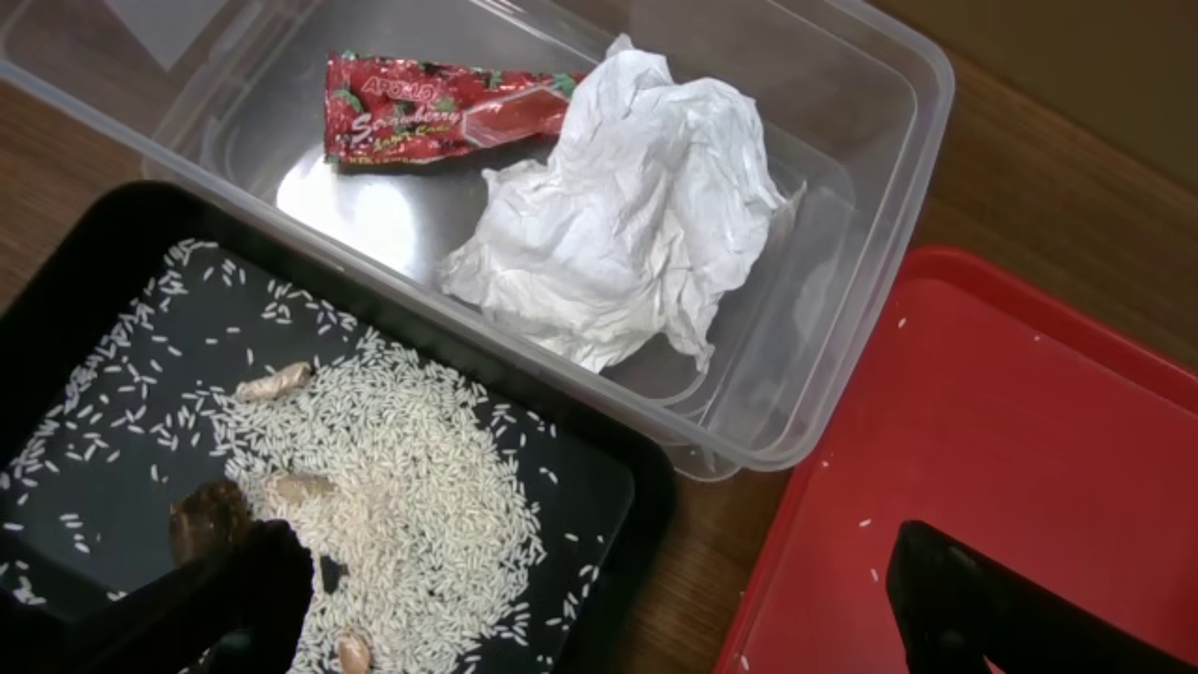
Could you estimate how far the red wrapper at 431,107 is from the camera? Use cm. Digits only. 30.3
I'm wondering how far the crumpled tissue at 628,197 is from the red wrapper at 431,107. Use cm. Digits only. 11.6
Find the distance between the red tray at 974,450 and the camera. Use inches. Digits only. 12.4
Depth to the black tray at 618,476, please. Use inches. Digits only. 11.4
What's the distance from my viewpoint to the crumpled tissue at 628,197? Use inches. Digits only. 10.6
